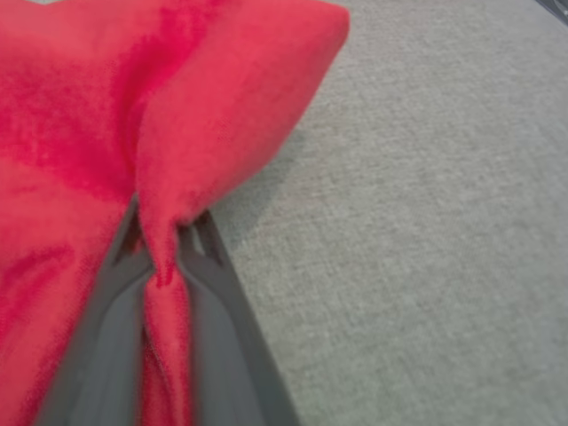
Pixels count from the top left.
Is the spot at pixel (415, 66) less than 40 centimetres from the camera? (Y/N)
Y
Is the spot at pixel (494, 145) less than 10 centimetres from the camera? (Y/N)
N
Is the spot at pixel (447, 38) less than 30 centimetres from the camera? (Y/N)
Y
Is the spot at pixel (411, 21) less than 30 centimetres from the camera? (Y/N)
Y
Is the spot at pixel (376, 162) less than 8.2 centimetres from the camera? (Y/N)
N
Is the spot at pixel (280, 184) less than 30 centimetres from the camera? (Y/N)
Y
